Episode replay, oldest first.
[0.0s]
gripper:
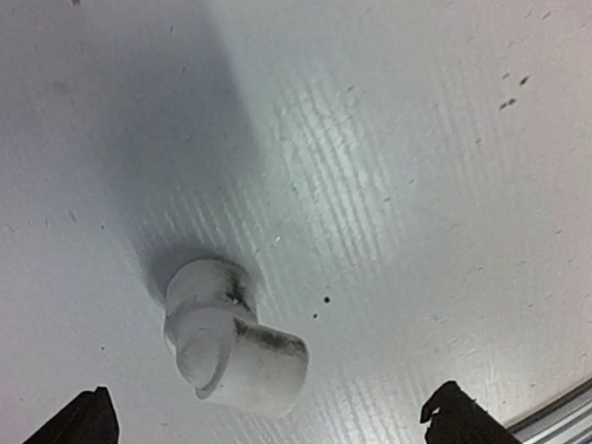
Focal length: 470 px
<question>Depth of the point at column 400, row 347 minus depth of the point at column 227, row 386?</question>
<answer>Approximately 8.3 centimetres.</answer>
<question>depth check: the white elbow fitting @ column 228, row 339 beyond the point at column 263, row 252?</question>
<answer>No.</answer>
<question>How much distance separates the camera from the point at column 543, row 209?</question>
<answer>Depth: 21.5 centimetres.</answer>
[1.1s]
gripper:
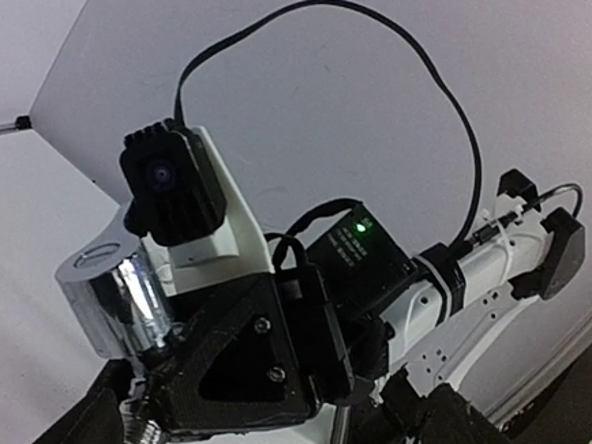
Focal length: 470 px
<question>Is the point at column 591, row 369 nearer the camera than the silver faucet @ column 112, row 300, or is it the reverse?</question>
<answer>The silver faucet @ column 112, row 300 is closer to the camera.</answer>
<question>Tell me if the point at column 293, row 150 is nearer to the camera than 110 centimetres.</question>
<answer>Yes.</answer>
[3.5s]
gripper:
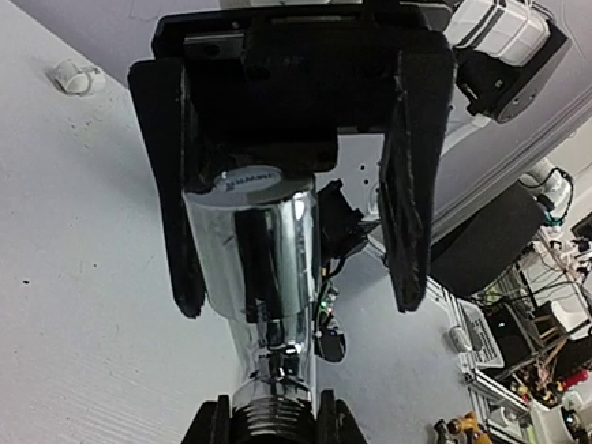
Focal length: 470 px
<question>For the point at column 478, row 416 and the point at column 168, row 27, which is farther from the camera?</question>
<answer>The point at column 478, row 416 is the farther one.</answer>
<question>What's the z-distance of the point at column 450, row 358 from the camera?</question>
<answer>Its depth is about 86.2 centimetres.</answer>
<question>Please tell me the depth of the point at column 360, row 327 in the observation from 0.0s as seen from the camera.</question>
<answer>Close to 22.1 centimetres.</answer>
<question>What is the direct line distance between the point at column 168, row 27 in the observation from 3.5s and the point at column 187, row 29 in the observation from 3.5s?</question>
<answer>Just about 0.7 centimetres.</answer>
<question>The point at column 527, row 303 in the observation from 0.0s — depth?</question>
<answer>I'd say 23.9 centimetres.</answer>
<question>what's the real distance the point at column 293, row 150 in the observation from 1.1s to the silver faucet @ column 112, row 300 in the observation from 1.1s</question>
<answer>It's about 60.8 centimetres.</answer>
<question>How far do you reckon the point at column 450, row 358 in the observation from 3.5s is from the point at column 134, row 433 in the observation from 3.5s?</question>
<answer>Approximately 67.6 centimetres.</answer>
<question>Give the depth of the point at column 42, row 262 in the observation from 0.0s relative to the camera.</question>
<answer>17.9 centimetres.</answer>
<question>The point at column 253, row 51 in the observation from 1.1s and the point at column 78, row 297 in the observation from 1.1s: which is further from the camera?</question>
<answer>The point at column 253, row 51 in the observation from 1.1s is the farther one.</answer>
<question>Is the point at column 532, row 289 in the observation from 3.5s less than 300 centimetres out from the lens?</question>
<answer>No.</answer>
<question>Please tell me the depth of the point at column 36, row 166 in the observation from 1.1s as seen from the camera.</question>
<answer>The camera is 67.4 centimetres from the point at column 36, row 166 in the observation from 1.1s.</answer>
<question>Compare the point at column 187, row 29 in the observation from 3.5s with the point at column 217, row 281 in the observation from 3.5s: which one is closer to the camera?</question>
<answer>The nearer one is the point at column 217, row 281 in the observation from 3.5s.</answer>
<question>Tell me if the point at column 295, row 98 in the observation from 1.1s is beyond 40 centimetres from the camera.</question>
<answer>Yes.</answer>
